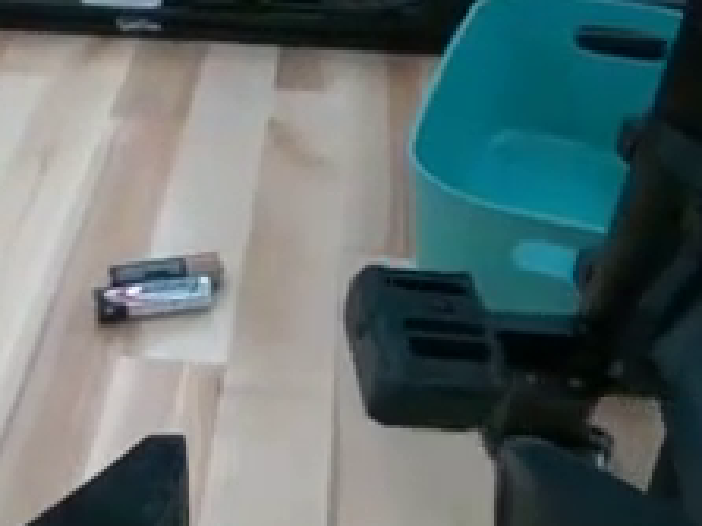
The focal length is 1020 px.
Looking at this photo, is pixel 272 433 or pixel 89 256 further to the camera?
pixel 89 256

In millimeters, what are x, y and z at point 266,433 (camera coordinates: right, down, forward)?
(-34, 66, 393)

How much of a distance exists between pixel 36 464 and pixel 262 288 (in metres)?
0.140

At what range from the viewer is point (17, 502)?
35.3 cm

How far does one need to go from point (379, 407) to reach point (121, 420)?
0.539 feet

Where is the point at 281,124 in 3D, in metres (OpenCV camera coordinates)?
(-0.042, -0.079, 0.594)

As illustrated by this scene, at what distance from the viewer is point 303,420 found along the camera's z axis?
1.316 ft

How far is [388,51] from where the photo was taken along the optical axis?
68.2 cm

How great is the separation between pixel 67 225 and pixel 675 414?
1.092 feet

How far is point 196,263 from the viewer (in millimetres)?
461

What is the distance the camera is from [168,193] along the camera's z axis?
20.65 inches

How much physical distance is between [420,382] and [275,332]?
0.626 feet

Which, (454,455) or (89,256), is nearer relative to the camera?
(454,455)

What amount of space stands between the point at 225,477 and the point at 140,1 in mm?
390

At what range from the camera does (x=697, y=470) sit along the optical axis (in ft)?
0.767

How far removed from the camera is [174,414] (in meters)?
0.397

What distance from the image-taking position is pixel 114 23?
66.3 cm

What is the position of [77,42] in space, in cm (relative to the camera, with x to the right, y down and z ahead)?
(-18.0, -14.3, 65.9)

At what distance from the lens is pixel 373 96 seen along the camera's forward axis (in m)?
0.628

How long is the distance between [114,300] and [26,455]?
0.085 meters
